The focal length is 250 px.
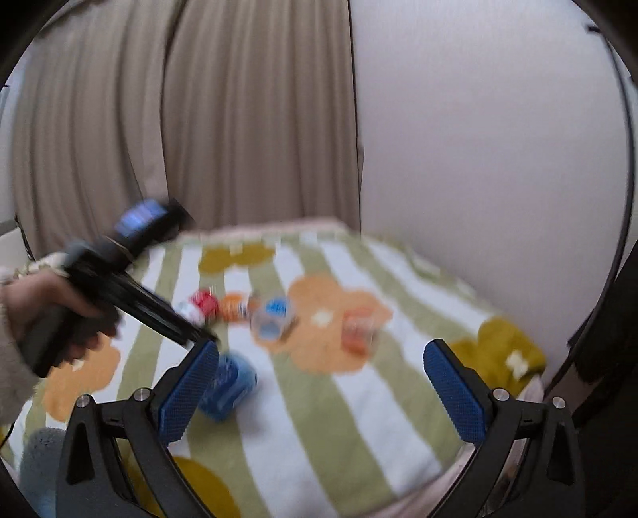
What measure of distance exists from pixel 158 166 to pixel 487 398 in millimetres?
1047

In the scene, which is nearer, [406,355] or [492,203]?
[406,355]

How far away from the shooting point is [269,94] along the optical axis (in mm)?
893

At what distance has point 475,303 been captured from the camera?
0.440m

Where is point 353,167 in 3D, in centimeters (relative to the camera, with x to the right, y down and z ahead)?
(16.5, -53.0, 119.1)

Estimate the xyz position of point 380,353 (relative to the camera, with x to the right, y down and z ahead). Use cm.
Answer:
(9.0, 12.6, 35.0)

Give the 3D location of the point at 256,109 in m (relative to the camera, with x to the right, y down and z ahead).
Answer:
(-0.289, -0.717, 0.902)

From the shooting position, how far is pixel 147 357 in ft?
1.055

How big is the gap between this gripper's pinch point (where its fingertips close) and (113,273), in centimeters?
16.5

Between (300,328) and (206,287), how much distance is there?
270mm

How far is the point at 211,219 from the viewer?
1021 millimetres

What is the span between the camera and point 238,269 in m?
0.608

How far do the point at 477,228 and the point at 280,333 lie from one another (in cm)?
63.7

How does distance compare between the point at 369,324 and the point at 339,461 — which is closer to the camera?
the point at 339,461

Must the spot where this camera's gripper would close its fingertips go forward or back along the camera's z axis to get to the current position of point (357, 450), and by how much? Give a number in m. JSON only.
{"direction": "forward", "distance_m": 0.082}

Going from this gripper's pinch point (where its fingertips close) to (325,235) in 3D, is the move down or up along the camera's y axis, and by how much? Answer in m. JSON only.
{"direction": "up", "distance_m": 0.142}

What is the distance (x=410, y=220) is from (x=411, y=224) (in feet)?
0.056

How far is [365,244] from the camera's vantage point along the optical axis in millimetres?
682

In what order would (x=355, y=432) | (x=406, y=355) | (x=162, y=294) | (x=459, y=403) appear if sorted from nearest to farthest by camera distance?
(x=459, y=403)
(x=355, y=432)
(x=406, y=355)
(x=162, y=294)

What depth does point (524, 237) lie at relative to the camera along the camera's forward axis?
0.481m

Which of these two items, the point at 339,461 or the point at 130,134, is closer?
the point at 339,461

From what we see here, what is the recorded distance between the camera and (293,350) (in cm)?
36.3

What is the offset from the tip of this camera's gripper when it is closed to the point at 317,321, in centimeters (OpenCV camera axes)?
(-0.8, 5.4, 30.1)

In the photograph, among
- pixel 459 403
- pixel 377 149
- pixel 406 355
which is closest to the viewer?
pixel 459 403

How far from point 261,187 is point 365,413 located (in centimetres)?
102.5

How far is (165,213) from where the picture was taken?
0.582 feet

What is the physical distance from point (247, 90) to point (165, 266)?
32.59 inches
